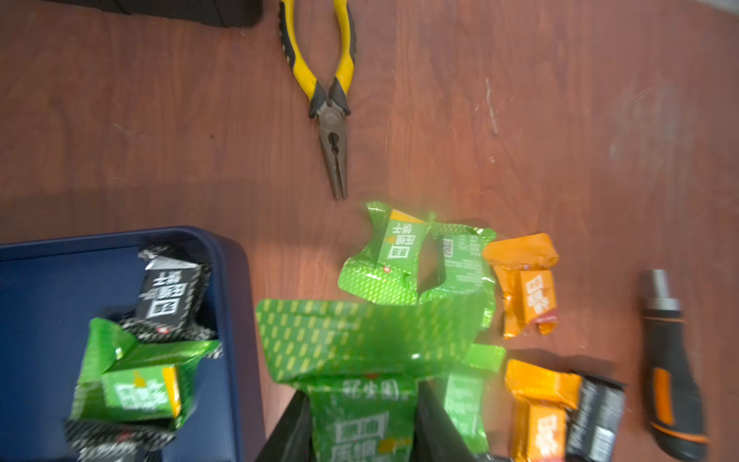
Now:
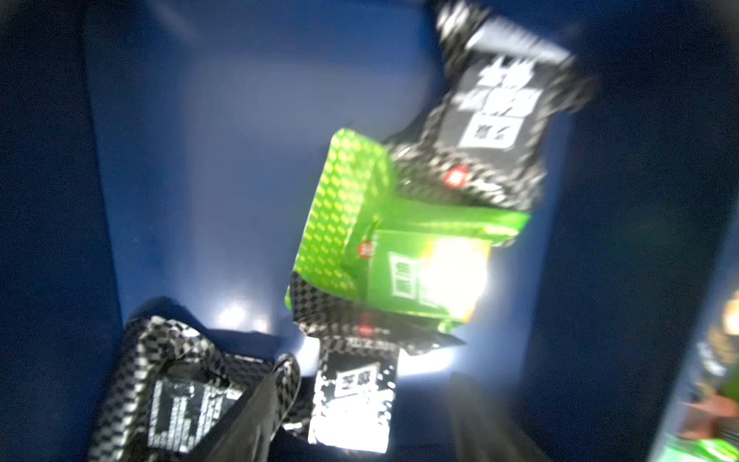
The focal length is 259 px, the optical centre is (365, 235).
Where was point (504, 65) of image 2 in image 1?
[165, 275]
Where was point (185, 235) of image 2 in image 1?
out of view
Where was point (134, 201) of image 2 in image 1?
out of view
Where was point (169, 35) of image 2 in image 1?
out of view
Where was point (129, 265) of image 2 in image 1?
out of view
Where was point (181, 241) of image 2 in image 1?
out of view
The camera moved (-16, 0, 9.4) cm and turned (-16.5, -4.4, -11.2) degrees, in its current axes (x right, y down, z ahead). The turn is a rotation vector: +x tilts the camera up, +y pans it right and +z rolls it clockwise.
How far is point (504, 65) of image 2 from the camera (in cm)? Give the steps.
Same point in image 1: (165, 275)
Lens distortion: small, but non-square pixels can throw off triangulation
Estimated depth ≈ 8.2 cm
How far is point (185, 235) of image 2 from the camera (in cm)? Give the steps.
Same point in image 1: out of view, so can't triangulate
Estimated depth ≈ 10.4 cm
